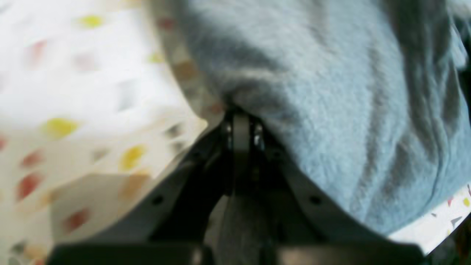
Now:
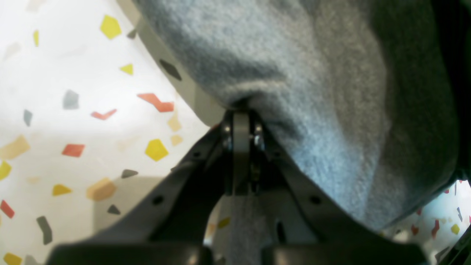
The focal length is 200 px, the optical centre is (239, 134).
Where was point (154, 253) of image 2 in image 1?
on the gripper
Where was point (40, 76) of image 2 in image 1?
out of view
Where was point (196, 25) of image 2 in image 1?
out of view
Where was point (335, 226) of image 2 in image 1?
on the gripper
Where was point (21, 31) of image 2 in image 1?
out of view
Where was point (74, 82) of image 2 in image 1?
out of view
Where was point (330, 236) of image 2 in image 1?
on the gripper
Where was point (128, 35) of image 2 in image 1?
out of view
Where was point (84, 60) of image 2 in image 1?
out of view
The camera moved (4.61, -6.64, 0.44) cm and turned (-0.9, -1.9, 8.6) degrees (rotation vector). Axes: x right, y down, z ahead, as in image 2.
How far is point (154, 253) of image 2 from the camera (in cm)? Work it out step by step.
Match in image 1: it moves with the camera, so can't triangulate
Depth ≈ 3.9 cm
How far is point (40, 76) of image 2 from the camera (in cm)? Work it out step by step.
Match in image 1: out of view, so can't triangulate
Depth ≈ 10.0 cm
